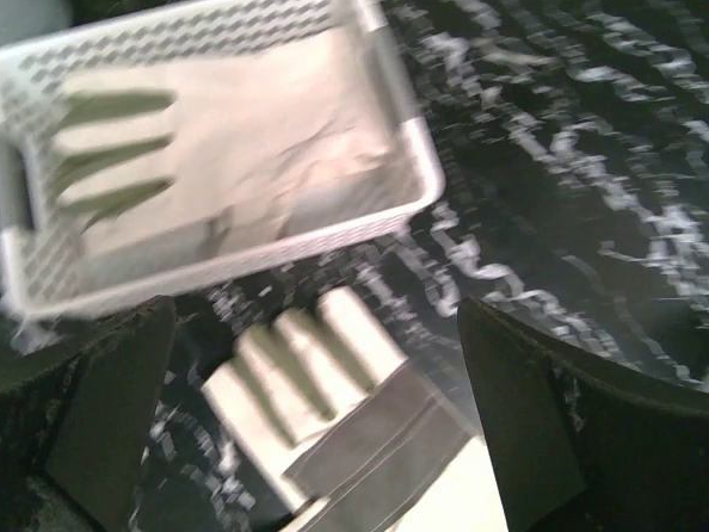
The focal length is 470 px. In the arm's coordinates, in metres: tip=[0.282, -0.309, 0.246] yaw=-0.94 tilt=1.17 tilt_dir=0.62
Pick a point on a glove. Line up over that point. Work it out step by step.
Glove: at (352, 435)
Spot straight below the gripper: (311, 357)
Gap right in the image ≈ 0.031 m
Gap up in the image ≈ -0.057 m
Image right, in the arm's axes = (cos(yaw), sin(yaw)) = (cos(-0.94), sin(-0.94)) = (0.590, -0.808)
Image up, in the arm's axes = (-sin(yaw), cos(yaw)) = (0.808, 0.590)
Move = gap right · image right + gap up · image up = 0.031 · (0.590, -0.808) + (-0.057) · (0.808, 0.590) = (-0.028, -0.059) m
Target = tip + move = (0.282, -0.309) + (-0.028, -0.059) = (0.254, -0.368) m
Distance to move = √((-0.028)² + (-0.059)²) = 0.065 m
Lined up before the move (within 0.02 m)? 0.065 ≥ 0.02, so no
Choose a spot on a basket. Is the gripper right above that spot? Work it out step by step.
Basket: at (47, 284)
Spot straight below the gripper: (311, 357)
Gap right in the image ≈ -0.187 m
Gap up in the image ≈ 0.046 m
Image right, in the arm's axes = (cos(yaw), sin(yaw)) = (cos(-0.94), sin(-0.94)) = (0.590, -0.808)
Image up, in the arm's axes = (-sin(yaw), cos(yaw)) = (0.808, 0.590)
Move = gap right · image right + gap up · image up = -0.187 · (0.590, -0.808) + 0.046 · (0.808, 0.590) = (-0.073, 0.178) m
Target = tip + move = (0.282, -0.309) + (-0.073, 0.178) = (0.209, -0.131) m
Distance to move = √((-0.073)² + 0.178²) = 0.192 m
Lined up (within 0.02 m)? 0.192 ≥ 0.02, so no
